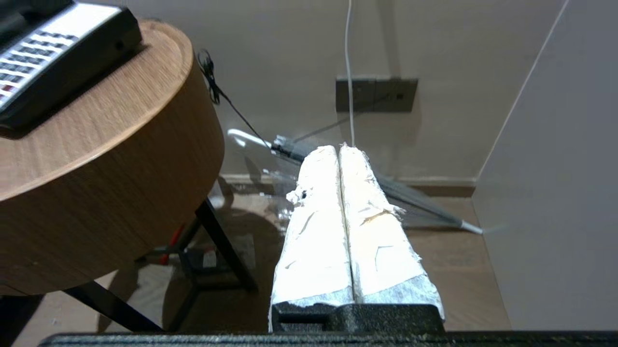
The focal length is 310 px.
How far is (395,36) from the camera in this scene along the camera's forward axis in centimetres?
59.2

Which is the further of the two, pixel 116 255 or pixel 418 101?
pixel 418 101

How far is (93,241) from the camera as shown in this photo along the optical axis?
33.0 cm

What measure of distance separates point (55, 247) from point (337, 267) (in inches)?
14.16

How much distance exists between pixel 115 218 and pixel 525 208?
72.9 cm

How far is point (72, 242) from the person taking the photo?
31.6cm

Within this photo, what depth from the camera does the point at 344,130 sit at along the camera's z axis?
2.574 ft

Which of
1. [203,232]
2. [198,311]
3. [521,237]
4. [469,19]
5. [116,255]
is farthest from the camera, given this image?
[203,232]

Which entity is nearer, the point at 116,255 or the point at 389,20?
the point at 116,255

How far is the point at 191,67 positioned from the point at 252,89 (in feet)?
1.085

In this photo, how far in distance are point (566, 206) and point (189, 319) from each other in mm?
827

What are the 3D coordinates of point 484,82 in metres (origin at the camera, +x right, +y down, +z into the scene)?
(0.366, -0.199, 0.654)

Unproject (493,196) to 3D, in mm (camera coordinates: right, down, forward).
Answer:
(463, 53, 791)

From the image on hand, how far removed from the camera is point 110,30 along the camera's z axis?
38.8cm

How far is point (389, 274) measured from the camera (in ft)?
0.244

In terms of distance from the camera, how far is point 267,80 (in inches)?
27.06

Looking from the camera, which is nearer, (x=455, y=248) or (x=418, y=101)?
(x=418, y=101)

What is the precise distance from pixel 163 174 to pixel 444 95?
0.595 metres

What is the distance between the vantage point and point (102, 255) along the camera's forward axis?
0.347m

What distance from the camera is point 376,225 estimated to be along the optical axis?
0.278 feet

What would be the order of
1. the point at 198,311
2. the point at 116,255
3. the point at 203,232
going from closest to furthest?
1. the point at 116,255
2. the point at 198,311
3. the point at 203,232

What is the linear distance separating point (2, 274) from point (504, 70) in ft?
2.765

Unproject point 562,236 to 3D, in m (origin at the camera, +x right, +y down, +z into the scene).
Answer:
(0.429, 0.103, 0.529)
